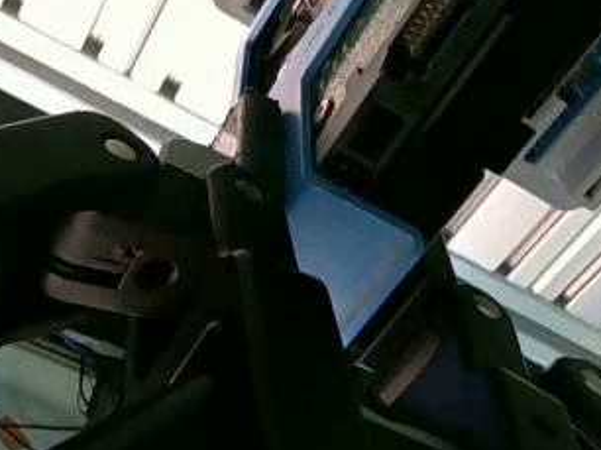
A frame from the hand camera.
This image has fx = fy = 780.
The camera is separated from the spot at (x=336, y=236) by 12.9 centimeters.
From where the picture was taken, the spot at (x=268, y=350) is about 8.2 centimeters away.
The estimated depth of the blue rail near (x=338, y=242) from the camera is 13.0 centimeters.
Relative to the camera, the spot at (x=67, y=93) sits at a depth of 37.0 centimeters.
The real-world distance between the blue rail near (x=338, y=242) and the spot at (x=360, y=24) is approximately 4.3 centimeters.
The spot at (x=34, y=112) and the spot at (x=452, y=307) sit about 121.7 centimeters from each other.
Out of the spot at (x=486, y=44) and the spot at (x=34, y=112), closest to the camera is the spot at (x=486, y=44).
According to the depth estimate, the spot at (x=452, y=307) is 12.4 centimeters from the camera.
